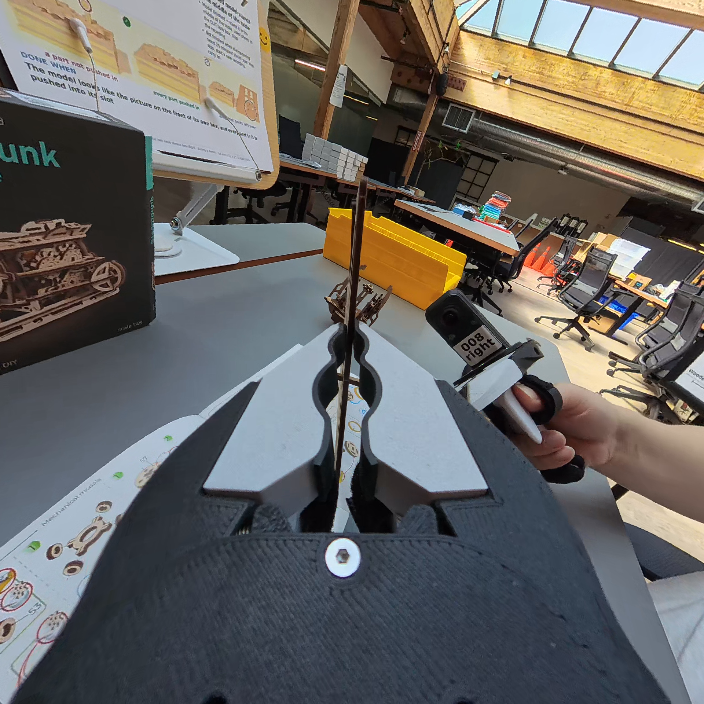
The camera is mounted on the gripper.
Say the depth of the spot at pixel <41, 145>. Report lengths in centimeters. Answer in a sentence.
The range from the camera to the spot at pixel <41, 145> is 17.2 cm.

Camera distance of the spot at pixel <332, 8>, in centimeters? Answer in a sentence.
The range from the camera to the spot at pixel <332, 8> is 483.3 cm.

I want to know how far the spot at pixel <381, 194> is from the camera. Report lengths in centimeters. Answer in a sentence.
Relative to the camera, the spot at pixel <381, 194> sits at a depth of 445.9 cm.

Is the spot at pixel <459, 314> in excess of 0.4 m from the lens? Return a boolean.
False

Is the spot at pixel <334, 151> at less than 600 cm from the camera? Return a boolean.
True

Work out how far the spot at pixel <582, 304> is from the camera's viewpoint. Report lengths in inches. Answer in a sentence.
Measured from the camera, the spot at pixel <582, 304> is 128.9 in away.

